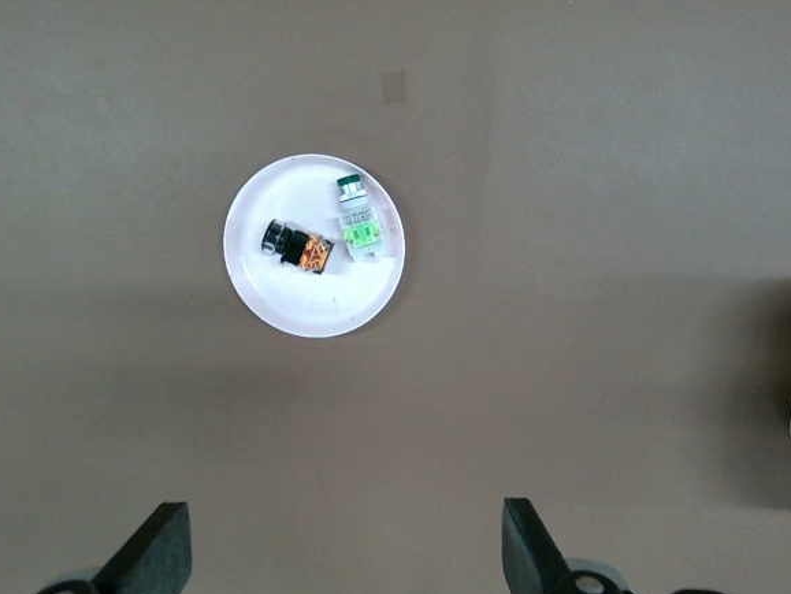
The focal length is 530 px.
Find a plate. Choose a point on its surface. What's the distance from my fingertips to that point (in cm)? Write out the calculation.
Where the fingertips would meet: at (350, 511), depth ≈ 16.4 cm
Plate: at (311, 305), depth ≈ 56.4 cm
Ahead = object depth - fingertip depth = 56.4 - 16.4 = 40.0 cm
Right of the fingertips ≈ -6.6 cm
Down from the fingertips ≈ -6.8 cm
Total distance = √(ahead² + right² + down²) = √(40.0² + (-6.6)² + (-6.8)²) = 41.1 cm
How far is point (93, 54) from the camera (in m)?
0.528
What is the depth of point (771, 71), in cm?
49.7
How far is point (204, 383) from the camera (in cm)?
58.9
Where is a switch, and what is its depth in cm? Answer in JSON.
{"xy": [297, 248], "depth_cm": 52.6}
